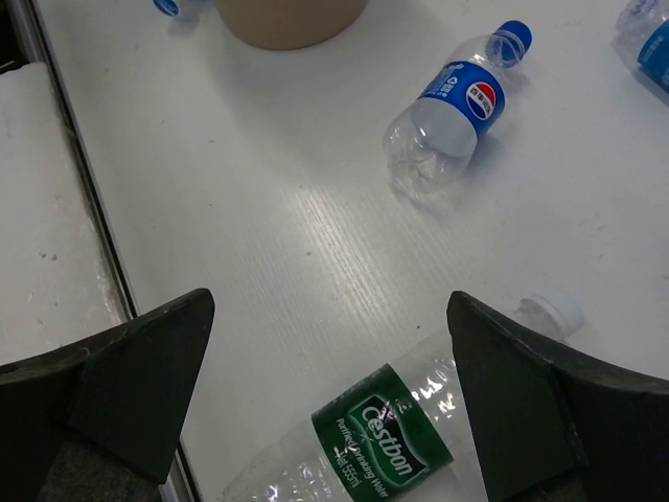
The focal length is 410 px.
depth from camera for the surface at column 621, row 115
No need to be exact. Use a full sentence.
Relative to the camera, the surface at column 621, row 115 sits at a depth of 33 centimetres.
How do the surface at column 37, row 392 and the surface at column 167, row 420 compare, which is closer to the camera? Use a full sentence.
From the camera's viewpoint, the closer of the surface at column 37, row 392 and the surface at column 167, row 420 is the surface at column 37, row 392.
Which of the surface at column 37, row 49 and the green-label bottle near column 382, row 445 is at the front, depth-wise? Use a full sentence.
When the surface at column 37, row 49 and the green-label bottle near column 382, row 445 are compared by distance to the camera, the closer is the green-label bottle near column 382, row 445.
